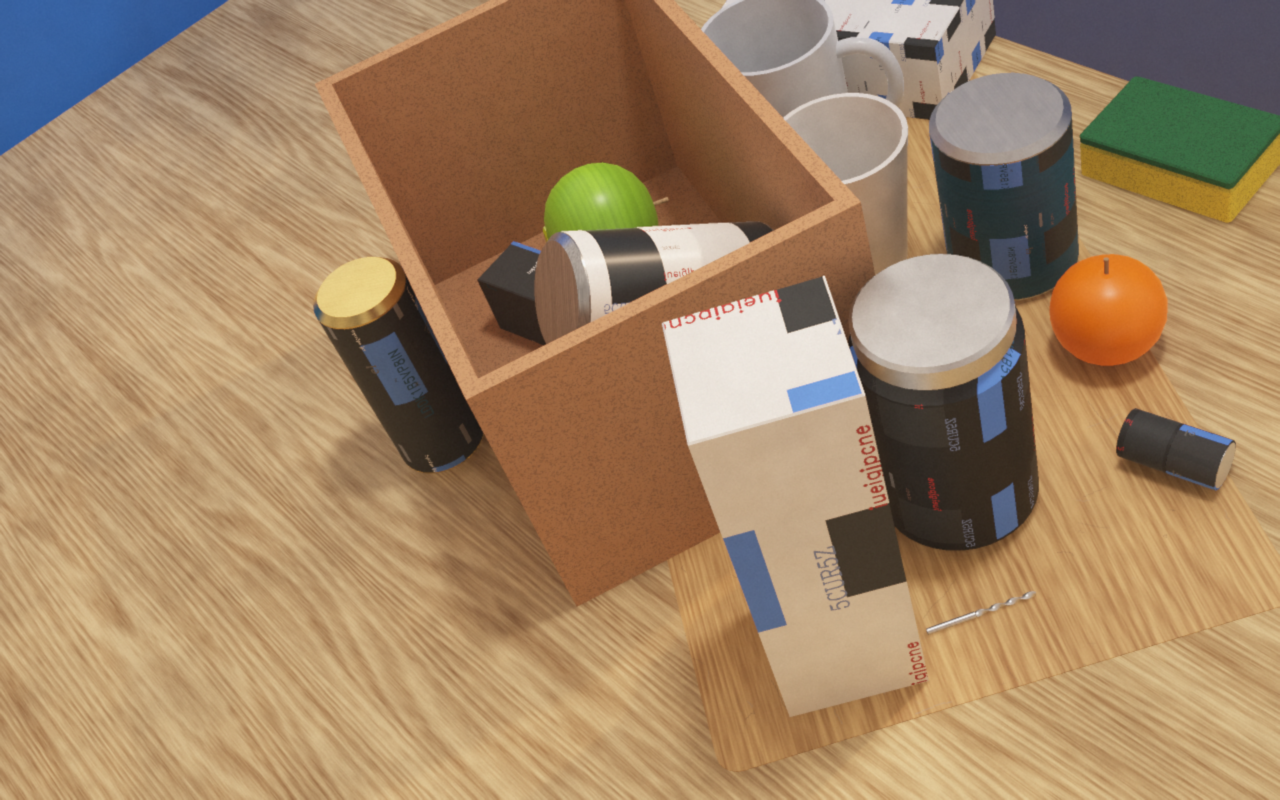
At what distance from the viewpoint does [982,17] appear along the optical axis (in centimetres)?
95.3

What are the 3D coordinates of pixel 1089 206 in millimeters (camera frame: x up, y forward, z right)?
(115, 856, 267)

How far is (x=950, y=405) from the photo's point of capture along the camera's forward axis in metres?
0.634

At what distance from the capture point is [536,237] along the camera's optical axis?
3.168 feet

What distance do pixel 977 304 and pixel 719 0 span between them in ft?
1.761

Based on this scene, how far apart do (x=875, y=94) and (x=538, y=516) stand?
1.345 ft

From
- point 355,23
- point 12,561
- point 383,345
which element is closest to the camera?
point 383,345

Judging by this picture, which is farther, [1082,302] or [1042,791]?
[1082,302]

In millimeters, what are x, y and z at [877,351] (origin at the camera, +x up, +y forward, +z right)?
(21, 637, 105)

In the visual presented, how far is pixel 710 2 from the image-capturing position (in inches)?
43.34

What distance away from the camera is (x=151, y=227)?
1099 millimetres

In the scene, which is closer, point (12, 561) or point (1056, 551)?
point (1056, 551)

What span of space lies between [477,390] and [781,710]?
213mm

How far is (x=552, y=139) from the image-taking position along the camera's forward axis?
3.031ft

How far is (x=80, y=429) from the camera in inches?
37.97

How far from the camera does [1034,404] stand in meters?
0.770

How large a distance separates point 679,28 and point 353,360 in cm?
25.3
